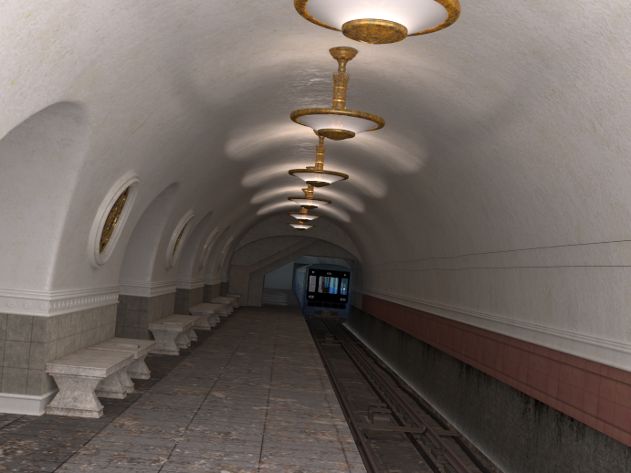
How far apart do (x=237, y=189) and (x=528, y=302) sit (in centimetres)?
934

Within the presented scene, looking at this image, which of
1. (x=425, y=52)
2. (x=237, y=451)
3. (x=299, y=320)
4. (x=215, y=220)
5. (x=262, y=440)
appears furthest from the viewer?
(x=299, y=320)

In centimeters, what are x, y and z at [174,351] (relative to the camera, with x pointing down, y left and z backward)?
(199, 245, -1399)

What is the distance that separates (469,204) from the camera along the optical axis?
40.8ft

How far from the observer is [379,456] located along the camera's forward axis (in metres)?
12.7

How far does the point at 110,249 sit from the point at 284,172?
9.32 metres

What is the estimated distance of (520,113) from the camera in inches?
324

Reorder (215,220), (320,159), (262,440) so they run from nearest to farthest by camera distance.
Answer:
(262,440) → (320,159) → (215,220)

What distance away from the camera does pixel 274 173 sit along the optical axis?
18.7 metres

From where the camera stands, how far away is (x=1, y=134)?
219 inches

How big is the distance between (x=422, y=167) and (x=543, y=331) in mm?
4131

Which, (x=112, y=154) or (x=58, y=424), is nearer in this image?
(x=58, y=424)

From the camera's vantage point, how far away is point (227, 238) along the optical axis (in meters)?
26.7

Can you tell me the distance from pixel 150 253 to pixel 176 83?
6251 millimetres

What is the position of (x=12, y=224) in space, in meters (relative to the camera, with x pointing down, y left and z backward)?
(-0.12, 2.98, -7.91)

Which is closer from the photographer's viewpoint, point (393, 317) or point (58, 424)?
point (58, 424)

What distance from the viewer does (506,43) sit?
7.01 meters

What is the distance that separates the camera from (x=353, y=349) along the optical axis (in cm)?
2847

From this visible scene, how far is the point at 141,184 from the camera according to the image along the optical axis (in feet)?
34.2

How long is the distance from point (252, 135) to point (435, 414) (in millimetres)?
7201

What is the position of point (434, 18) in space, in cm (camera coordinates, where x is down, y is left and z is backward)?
(-130, -71, -489)

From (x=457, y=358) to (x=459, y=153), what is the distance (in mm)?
5157

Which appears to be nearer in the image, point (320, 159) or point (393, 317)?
point (320, 159)
